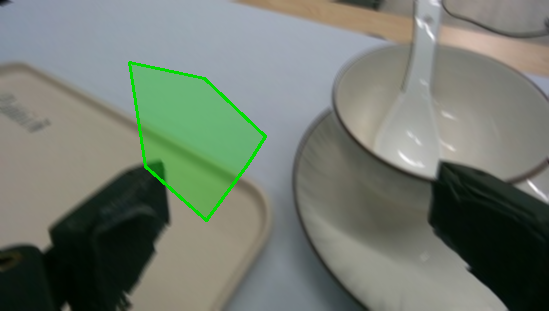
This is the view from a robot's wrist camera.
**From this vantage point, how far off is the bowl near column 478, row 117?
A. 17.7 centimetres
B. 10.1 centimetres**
A

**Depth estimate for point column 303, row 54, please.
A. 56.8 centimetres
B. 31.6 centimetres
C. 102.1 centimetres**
B

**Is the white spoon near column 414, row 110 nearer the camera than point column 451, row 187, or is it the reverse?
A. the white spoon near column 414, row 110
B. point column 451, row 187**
B

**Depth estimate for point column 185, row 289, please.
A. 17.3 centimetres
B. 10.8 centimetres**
A

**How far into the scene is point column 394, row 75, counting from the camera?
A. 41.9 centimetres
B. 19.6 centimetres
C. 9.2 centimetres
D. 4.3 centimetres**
B

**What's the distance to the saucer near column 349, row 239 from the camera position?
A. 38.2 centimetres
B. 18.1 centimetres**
B

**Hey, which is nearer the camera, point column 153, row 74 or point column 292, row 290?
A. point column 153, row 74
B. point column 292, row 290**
B

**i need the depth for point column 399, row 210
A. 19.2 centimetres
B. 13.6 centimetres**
A

